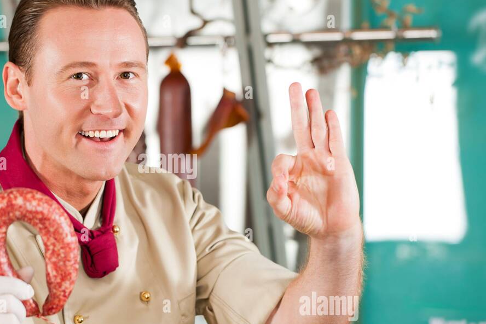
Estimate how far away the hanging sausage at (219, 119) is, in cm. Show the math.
Edge pixels: (233, 92), (199, 156)
Actual span: about 23.2 cm
Span in pixels = sqrt((233 - 199)^2 + (156 - 92)^2) = 72 px
Focal length: about 680 px
Distance = focal length * actual span / span in pixels = 680 * 23.2 / 72 = 219.1 cm
